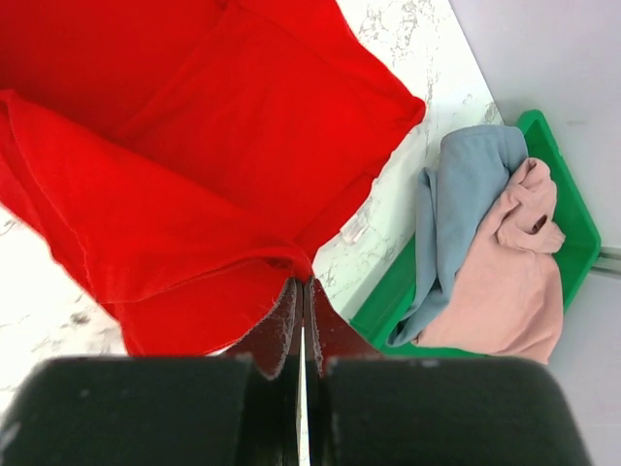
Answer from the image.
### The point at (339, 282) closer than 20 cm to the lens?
No

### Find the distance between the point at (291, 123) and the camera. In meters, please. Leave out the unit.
0.336

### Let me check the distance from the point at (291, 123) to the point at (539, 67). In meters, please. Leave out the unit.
0.283

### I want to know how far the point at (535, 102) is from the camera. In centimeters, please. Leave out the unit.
43.3

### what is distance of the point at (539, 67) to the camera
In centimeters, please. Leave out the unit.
40.3

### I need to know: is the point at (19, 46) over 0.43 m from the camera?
No

